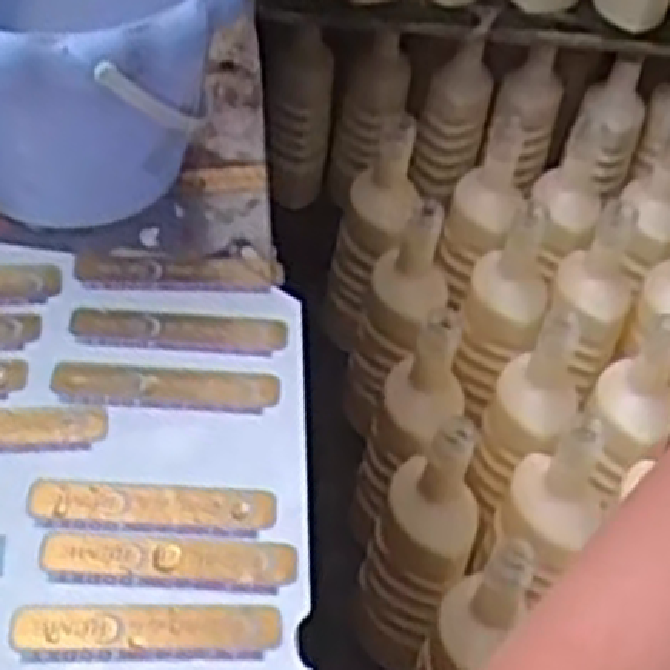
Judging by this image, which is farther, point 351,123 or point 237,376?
point 351,123

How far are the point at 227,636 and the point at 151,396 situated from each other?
120mm

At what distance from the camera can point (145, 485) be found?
47.0cm

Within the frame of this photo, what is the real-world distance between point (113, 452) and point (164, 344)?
0.062 meters

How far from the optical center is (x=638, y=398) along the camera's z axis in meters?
1.016

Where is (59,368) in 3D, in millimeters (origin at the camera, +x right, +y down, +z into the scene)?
(-115, 14, 509)

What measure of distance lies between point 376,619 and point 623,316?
377 mm

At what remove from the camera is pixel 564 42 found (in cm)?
131.4

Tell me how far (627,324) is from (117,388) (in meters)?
0.750

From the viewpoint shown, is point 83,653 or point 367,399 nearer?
point 83,653

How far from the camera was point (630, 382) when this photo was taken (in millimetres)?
1035

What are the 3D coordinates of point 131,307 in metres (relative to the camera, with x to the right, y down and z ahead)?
(-0.089, -0.012, 0.537)

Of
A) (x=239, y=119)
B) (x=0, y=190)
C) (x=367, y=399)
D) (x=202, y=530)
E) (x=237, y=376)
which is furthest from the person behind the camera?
(x=367, y=399)

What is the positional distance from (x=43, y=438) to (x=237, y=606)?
0.359 feet

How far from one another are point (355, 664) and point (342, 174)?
0.639 meters

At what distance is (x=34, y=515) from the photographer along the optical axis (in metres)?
0.454

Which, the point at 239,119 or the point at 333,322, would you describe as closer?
the point at 239,119

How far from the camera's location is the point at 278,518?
18.16 inches

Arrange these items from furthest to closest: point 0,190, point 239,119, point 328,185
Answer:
1. point 328,185
2. point 239,119
3. point 0,190

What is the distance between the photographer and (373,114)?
4.583ft

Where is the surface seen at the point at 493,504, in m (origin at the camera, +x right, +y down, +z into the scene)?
(0.140, 0.150, 1.083)

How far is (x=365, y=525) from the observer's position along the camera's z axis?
3.475 feet

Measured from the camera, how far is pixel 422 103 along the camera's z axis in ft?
4.606
